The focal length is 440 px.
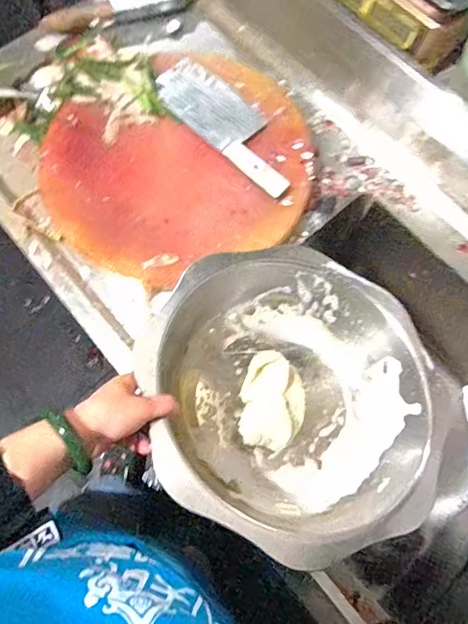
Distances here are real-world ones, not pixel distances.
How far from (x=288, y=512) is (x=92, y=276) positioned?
42.1 cm

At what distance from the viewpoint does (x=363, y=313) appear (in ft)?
2.14

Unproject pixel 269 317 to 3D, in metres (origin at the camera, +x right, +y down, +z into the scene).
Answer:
(0.054, 0.009, 0.673)

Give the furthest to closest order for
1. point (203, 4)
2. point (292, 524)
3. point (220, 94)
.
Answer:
1. point (203, 4)
2. point (220, 94)
3. point (292, 524)

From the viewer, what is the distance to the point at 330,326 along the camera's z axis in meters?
0.68

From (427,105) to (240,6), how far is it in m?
0.40

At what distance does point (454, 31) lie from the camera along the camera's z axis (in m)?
0.63

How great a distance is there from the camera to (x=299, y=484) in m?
0.56

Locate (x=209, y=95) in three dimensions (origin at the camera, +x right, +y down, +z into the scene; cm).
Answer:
(-4.1, -35.3, 71.5)

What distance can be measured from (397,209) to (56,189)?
0.54 meters

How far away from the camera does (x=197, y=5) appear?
818 millimetres

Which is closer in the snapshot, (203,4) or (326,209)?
(326,209)

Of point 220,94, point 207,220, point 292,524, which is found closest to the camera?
point 292,524

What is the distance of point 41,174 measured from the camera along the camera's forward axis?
68.7cm

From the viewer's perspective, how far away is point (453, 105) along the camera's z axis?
2.058ft

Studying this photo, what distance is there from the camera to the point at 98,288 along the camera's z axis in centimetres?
64.9

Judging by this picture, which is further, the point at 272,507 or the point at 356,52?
the point at 356,52

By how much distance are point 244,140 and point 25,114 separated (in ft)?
1.23

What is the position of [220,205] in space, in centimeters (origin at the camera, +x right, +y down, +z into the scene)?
(-2.0, -15.9, 65.3)

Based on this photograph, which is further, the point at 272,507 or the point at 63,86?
the point at 63,86

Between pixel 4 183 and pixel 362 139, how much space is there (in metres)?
0.60

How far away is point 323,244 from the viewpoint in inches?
31.05

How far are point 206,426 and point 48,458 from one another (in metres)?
0.23
